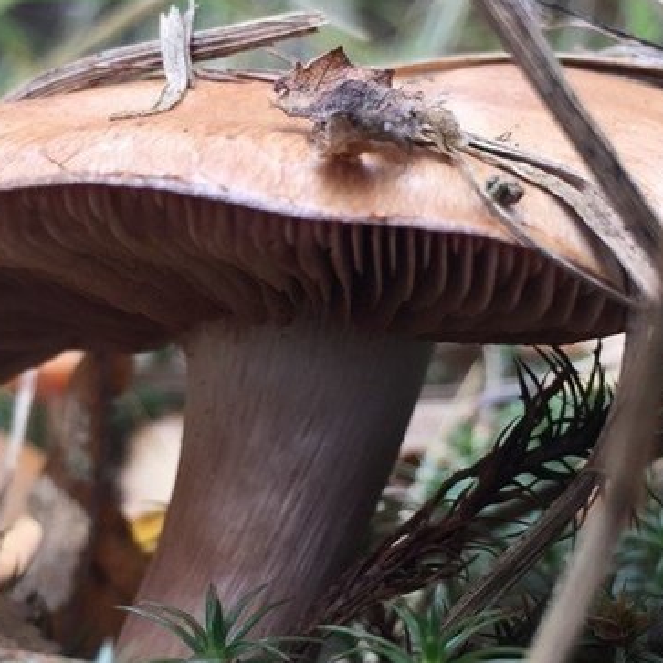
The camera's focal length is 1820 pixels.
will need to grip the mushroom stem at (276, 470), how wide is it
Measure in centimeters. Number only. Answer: 1.8
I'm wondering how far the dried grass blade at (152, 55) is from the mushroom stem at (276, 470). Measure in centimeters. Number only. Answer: 3.8
